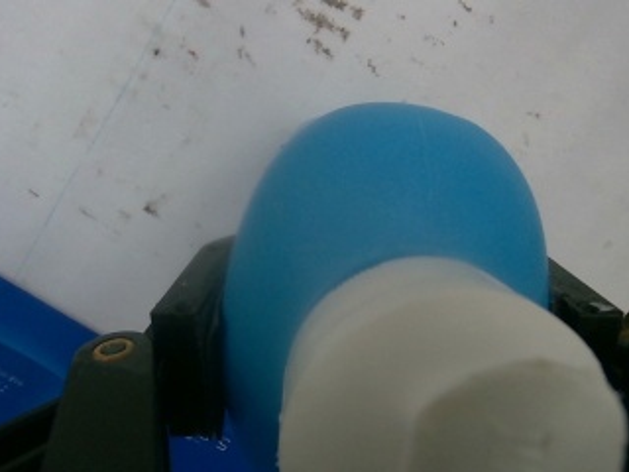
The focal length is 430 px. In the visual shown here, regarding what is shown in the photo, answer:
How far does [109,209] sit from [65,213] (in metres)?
0.02

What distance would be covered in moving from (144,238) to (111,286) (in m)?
0.03

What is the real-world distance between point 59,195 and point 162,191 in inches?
2.01

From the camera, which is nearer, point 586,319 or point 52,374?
point 586,319

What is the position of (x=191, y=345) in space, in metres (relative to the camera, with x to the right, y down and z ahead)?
(-0.021, 0.019, 0.074)

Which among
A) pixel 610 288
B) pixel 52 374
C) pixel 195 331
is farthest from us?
pixel 610 288

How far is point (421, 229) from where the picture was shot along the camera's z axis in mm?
73

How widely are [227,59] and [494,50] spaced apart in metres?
0.13

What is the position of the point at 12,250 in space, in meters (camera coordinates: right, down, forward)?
(-0.155, 0.008, 0.221)

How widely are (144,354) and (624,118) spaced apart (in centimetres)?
25.8

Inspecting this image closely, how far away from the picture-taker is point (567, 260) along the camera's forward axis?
0.24 m

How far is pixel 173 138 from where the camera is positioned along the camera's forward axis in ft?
0.70

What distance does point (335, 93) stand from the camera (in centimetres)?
21.2

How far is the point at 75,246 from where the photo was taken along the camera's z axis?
0.730 feet

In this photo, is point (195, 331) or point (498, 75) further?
point (498, 75)

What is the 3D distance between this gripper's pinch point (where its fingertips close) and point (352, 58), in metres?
0.14

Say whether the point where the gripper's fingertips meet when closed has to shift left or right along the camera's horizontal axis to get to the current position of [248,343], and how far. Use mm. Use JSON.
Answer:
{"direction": "left", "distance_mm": 24}

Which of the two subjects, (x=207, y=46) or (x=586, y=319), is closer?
(x=586, y=319)

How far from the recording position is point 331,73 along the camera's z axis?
0.690 feet

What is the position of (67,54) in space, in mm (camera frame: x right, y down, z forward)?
(-117, -86, 203)

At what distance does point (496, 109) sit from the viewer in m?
0.22

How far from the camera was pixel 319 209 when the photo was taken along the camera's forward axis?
7.7 cm

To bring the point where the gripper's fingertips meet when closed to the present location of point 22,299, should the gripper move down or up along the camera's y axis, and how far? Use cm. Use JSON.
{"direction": "down", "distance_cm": 2.5}

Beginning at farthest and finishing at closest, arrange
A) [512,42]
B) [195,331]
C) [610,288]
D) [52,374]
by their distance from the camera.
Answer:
1. [610,288]
2. [512,42]
3. [52,374]
4. [195,331]

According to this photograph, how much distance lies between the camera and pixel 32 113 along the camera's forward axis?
208mm

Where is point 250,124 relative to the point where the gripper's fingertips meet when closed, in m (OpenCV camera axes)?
(-0.044, -0.063, 0.101)

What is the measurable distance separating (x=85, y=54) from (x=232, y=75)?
7.0 centimetres
